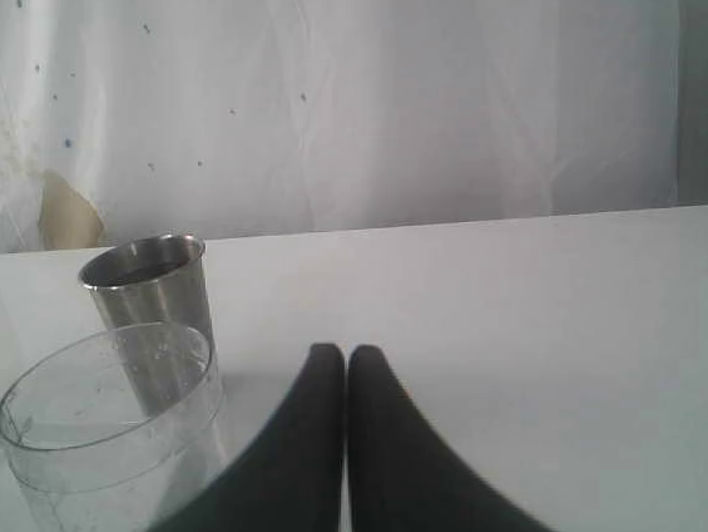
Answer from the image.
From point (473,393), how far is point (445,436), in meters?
0.05 meters

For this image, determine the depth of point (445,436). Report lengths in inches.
16 inches

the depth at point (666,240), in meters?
0.64 meters

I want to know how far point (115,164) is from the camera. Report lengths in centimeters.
92 centimeters

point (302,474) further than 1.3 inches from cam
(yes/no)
yes

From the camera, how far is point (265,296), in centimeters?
65 centimeters

